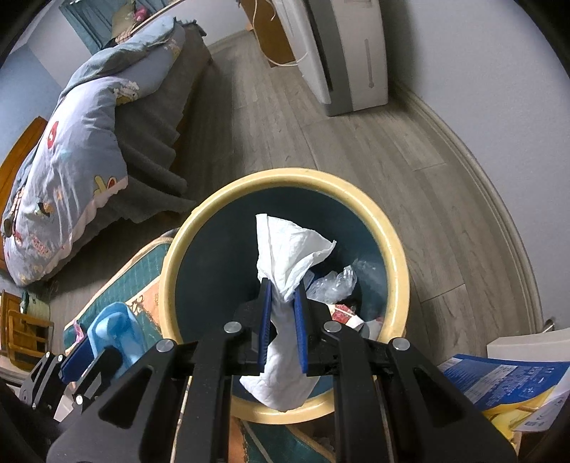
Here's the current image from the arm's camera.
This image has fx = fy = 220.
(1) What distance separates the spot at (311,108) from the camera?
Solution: about 68.8 cm
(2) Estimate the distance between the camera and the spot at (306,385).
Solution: about 9.3 cm
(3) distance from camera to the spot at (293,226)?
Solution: about 12.5 cm
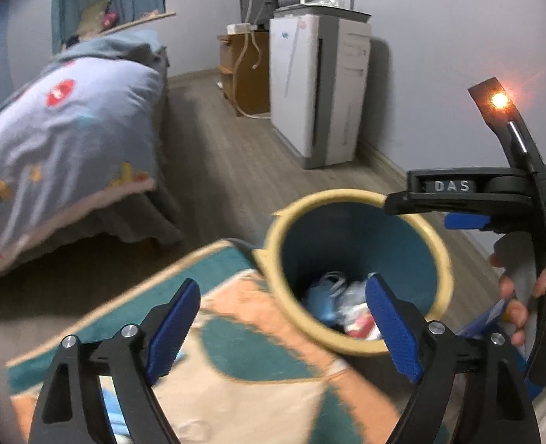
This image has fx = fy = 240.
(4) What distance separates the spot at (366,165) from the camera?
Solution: about 91.6 cm
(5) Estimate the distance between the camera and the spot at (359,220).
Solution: about 39.6 cm
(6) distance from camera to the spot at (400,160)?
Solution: about 75.5 cm
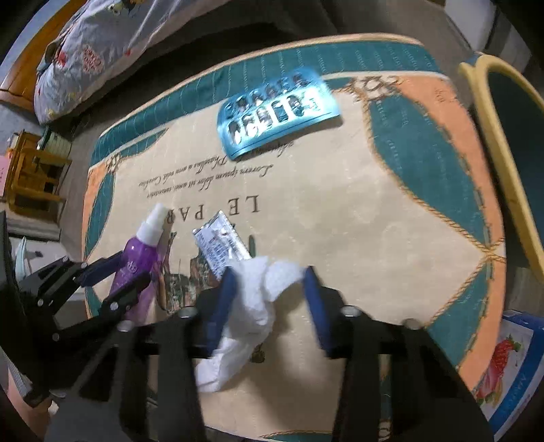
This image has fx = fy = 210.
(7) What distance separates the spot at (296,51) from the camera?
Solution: about 15.7 cm
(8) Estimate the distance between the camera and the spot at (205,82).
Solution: about 18.1 cm
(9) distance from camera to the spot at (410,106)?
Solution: about 12.0 cm
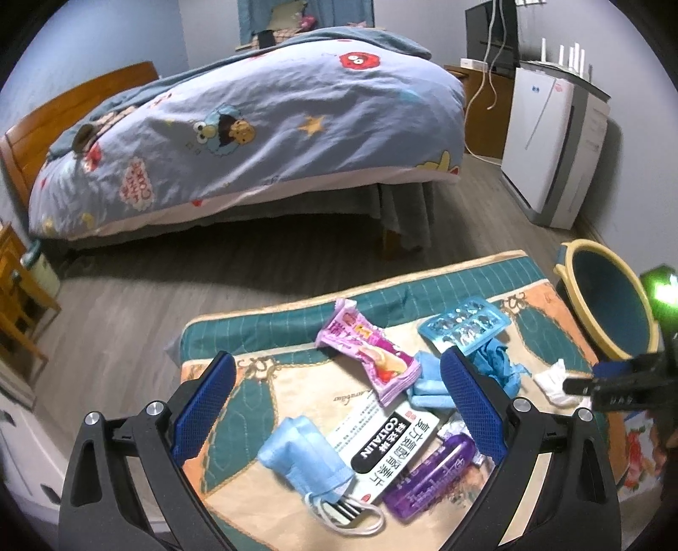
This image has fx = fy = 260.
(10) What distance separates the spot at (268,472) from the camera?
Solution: about 18.7 cm
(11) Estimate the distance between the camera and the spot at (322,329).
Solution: about 27.4 cm
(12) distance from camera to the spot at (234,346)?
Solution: about 27.8 cm
